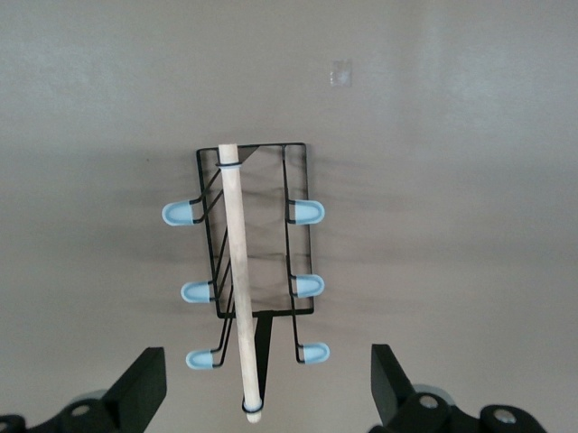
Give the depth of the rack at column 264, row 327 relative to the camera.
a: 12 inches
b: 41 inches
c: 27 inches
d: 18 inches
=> d
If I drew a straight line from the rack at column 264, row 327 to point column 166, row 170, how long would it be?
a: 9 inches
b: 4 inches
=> a
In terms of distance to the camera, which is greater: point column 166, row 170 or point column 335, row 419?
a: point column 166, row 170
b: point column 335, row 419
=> b
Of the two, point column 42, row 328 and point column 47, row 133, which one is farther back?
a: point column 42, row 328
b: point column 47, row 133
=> a
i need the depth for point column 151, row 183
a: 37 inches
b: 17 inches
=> b
